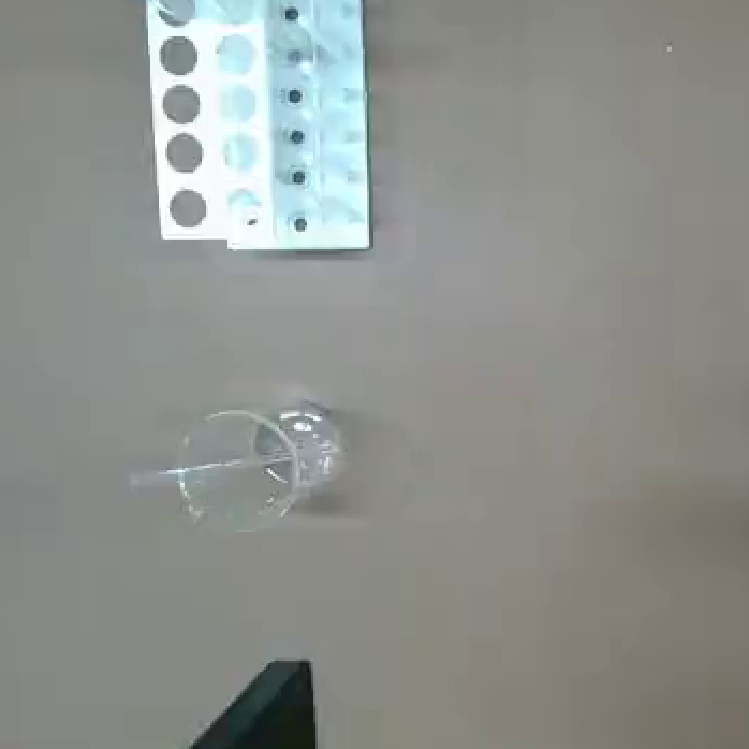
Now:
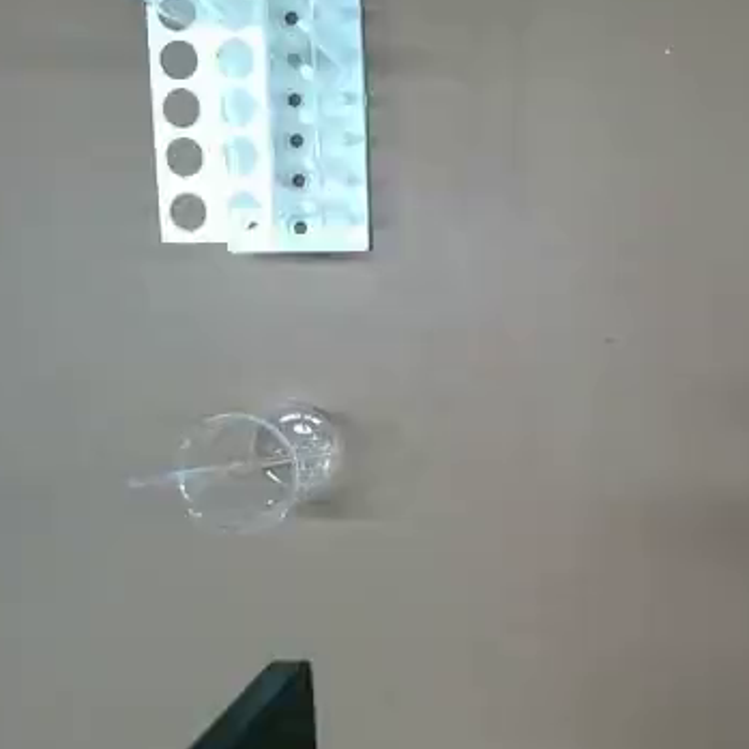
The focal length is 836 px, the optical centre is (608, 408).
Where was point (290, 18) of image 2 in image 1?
[291, 14]
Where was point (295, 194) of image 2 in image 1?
[295, 190]
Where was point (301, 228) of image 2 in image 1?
[301, 225]
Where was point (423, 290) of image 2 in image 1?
[424, 288]
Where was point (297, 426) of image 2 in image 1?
[297, 423]
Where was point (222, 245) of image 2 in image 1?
[222, 242]
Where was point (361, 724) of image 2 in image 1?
[361, 722]
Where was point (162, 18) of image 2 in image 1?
[161, 14]
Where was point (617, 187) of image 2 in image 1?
[618, 184]
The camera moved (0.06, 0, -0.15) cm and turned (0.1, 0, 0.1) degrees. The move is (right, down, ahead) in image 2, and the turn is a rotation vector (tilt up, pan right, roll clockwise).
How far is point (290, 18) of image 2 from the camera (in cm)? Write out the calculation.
Same point in image 1: (291, 14)
Lens distortion: small
Corrected for the turn = (291, 14) rotated by (-0.1, 0, -0.1) degrees = (291, 16)
Shift in y = 16 - 18 = -2 px, too small to triangulate
Depth by eye ~ 56.7 cm
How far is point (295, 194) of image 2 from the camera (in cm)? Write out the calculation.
Same point in image 1: (295, 190)
Lens distortion: small
Corrected for the turn = (295, 190) rotated by (-0.1, 0, -0.1) degrees = (295, 192)
Shift in y = 192 - 194 = -2 px, too small to triangulate
Depth by eye ~ 58.7 cm
